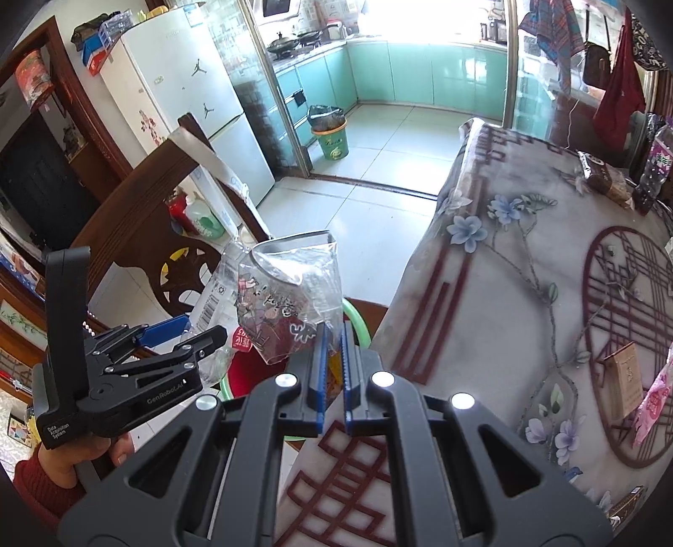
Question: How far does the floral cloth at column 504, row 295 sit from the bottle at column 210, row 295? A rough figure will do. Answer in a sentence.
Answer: Measured in 3D, the distance from the bottle at column 210, row 295 to the floral cloth at column 504, row 295 is 32 cm.

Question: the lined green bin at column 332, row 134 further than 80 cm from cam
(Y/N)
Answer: Y

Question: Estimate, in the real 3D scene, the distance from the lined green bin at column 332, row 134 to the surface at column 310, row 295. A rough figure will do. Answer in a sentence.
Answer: The distance from the lined green bin at column 332, row 134 to the surface at column 310, row 295 is 180 cm.

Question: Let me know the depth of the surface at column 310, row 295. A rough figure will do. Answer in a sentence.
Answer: The surface at column 310, row 295 sits 12 cm from the camera.

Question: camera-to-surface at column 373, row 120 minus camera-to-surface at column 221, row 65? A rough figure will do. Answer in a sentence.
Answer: The camera's distance to the surface at column 373, row 120 is greater than its distance to the surface at column 221, row 65 by 110 cm.

